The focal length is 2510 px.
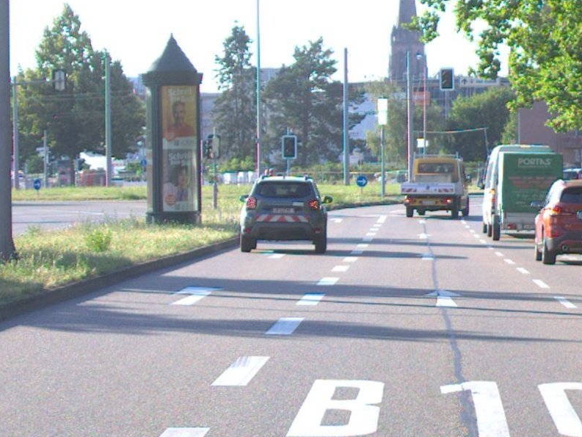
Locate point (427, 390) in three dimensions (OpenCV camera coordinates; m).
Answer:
(0.94, 1.18, 17.42)

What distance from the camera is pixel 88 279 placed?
1243 inches

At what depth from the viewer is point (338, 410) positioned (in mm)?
15902

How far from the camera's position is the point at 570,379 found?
18.5 metres

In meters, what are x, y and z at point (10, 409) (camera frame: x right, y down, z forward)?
(-1.76, 1.19, 15.91)

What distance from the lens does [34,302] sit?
2661 centimetres

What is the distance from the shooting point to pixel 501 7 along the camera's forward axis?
58.5 metres

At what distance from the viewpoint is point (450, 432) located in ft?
48.0

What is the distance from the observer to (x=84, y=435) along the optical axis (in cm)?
1445

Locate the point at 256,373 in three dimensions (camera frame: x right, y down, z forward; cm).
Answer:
(-26, 114, 1869)

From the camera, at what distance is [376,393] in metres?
17.1

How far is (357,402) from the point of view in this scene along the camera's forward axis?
1655 centimetres

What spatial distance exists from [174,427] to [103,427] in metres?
0.42
